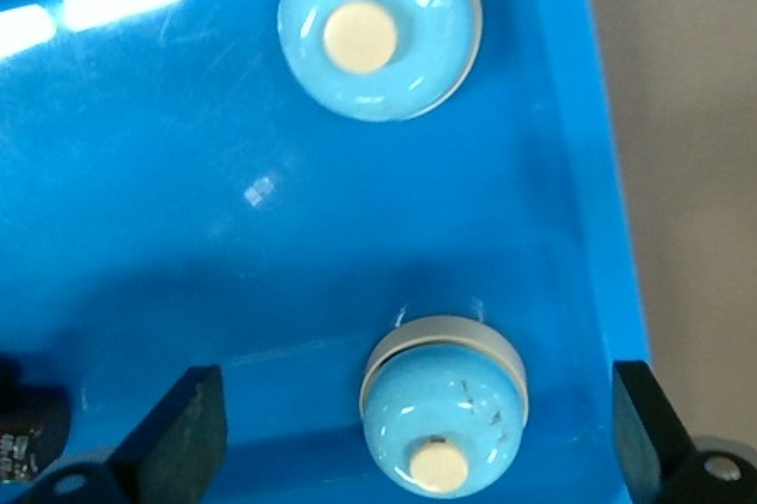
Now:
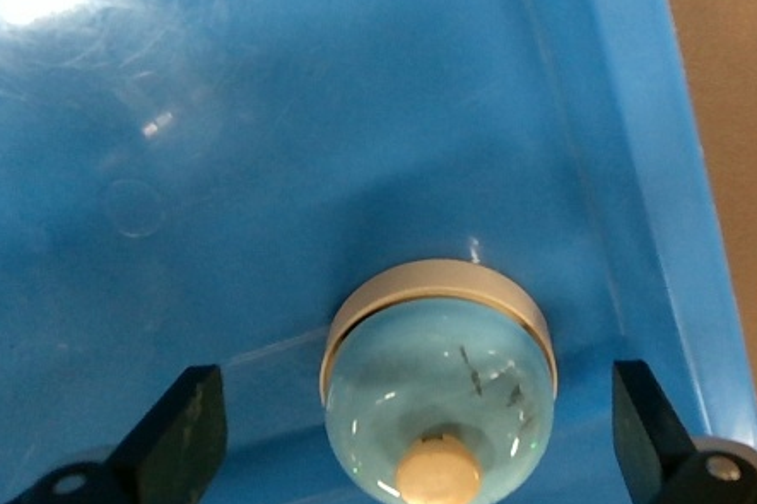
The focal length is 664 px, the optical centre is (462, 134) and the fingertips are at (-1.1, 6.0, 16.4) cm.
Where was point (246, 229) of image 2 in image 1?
[322, 279]
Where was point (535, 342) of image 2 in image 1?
[515, 382]
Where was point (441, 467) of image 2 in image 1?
[441, 461]
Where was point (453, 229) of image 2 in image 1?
[466, 294]
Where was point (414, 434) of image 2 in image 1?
[425, 438]
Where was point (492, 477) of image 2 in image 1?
[476, 472]
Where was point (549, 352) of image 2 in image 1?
[523, 389]
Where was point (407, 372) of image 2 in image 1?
[424, 394]
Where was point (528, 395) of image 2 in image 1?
[505, 419]
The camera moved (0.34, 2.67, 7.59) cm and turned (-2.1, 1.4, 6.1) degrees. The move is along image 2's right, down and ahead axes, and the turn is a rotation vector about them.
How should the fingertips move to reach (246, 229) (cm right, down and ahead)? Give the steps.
Match in image 1: (322, 279)
Lens distortion: small
Without the rotation = (322, 279) rotated by (2.1, -1.4, -6.1) degrees = (321, 269)
Disparity in x = 321 − 246 = 75 px
Pixels from centre = 321 − 462 = -141 px
Depth = (focal length × move right − pixels from centre × move ahead) / disparity = (664 × 0.34 − (-141) × 7.59) / 75 = (225.76 − (-1070.19)) / 75 = 1295.95 / 75 = 17.3 cm
Right of the camera = (x − centre x) × depth / focal length = (246 − 462) × 17.3 / 664 = -5.6 cm
Down from the camera = (y − centre y) × depth / focal length = (229 − 134) × 17.3 / 664 = 2.5 cm
From the fingertips = (right, down, depth) − fingertips = (-5.6, 2.5, 17.3) − (-1.1, 6.0, 16.4) = (-4.5, -3.5, 0.9) cm
If I closed now, would that point be between the fingertips? no
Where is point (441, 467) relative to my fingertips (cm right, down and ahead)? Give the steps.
Match in image 1: (441, 461)
Lens distortion: small
Without the rotation = (441, 461) rotated by (2.1, -1.4, -6.1) degrees = (458, 433)
Disparity in y = 433 − 467 = -34 px
Pixels from centre = 433 − 134 = 299 px
Depth = (focal length × move down − pixels from centre × move ahead) / disparity = (664 × 2.67 − 299 × 7.59) / (-34) = (1772.88 − 2269.41) / (-34) = -496.53 / (-34) = 14.6 cm
Right of the camera = (x − centre x) × depth / focal length = (441 − 462) × 14.6 / 664 = -0.5 cm
Down from the camera = (y − centre y) × depth / focal length = (467 − 134) × 14.6 / 664 = 7.3 cm
From the fingertips = (right, down, depth) − fingertips = (-0.5, 7.3, 14.6) − (-1.1, 6.0, 16.4) = (0.6, 1.3, -1.8) cm
If I closed now, would that point be between the fingertips? maybe
